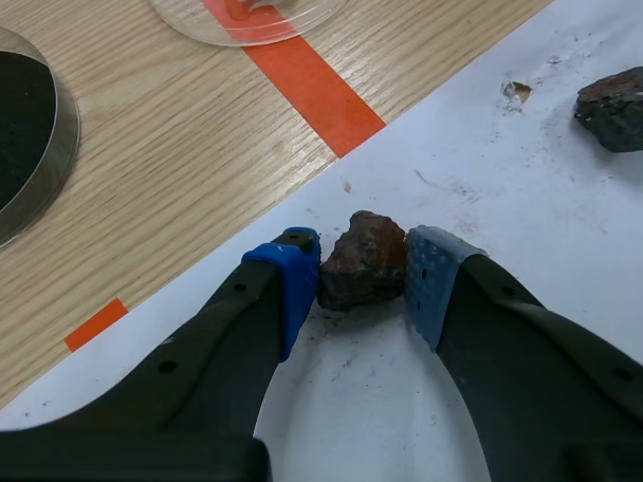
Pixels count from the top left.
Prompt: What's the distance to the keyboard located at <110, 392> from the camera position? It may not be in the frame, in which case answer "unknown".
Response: unknown

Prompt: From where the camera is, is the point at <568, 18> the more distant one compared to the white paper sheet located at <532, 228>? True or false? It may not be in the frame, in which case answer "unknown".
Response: true

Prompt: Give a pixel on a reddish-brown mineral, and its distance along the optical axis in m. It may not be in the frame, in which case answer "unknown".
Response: <366, 261>, 0.122 m

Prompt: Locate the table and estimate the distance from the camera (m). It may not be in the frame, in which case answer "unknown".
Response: <172, 165>, 0.139 m

